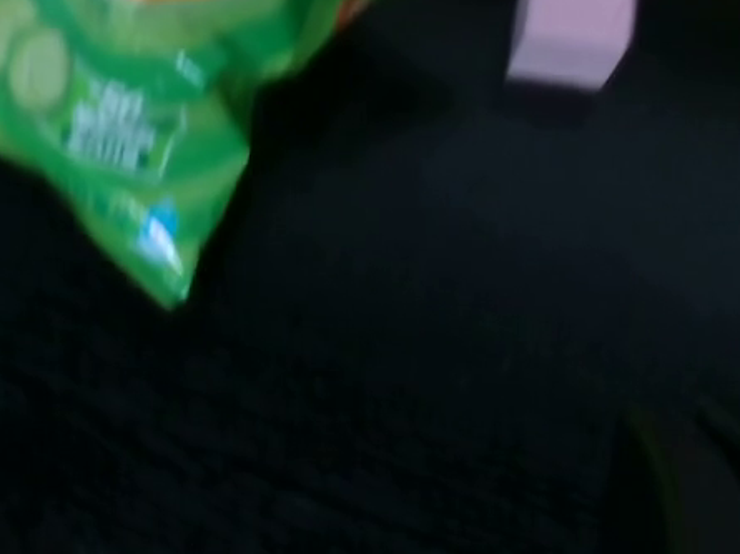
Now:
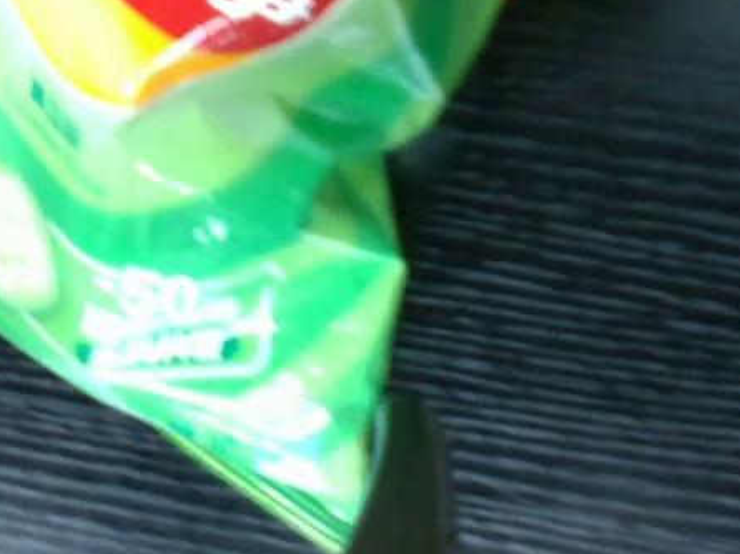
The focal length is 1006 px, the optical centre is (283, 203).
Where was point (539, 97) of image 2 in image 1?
[344, 112]
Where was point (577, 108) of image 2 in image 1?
[363, 123]
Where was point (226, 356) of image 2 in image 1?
[139, 166]
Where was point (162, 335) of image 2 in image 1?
[110, 138]
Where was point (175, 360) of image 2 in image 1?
[111, 159]
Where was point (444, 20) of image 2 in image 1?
[302, 14]
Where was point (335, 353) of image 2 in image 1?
[198, 192]
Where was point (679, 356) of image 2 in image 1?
[386, 266]
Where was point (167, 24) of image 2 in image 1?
out of view
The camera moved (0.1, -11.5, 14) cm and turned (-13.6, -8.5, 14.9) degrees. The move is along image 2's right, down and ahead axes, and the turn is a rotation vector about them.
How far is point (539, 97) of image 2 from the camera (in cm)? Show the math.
In image 1: (344, 112)
Lens distortion: small
Corrected for the turn = (344, 112) rotated by (13.6, 8.5, -14.9) degrees = (443, -175)
Shift in y = -175 - 97 = -272 px
Pixels from centre = -175 - 203 = -378 px
Depth = (focal length · move down - pixels from centre · move ahead) / shift = (1006 · (-11.5) - (-378) · 14) / (-272) = (-11569 - (-5292)) / (-272) = -6277 / (-272) = 23.1 cm
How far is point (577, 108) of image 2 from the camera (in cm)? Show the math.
In image 1: (363, 123)
Lens distortion: small
Corrected for the turn = (363, 123) rotated by (13.6, 8.5, -14.9) degrees = (465, -169)
Shift in y = -169 - 108 = -277 px
Pixels from centre = -169 - 203 = -372 px
Depth = (focal length · move down - pixels from centre · move ahead) / shift = (1006 · (-11.5) - (-372) · 14) / (-277) = (-11569 - (-5208)) / (-277) = -6361 / (-277) = 23.0 cm
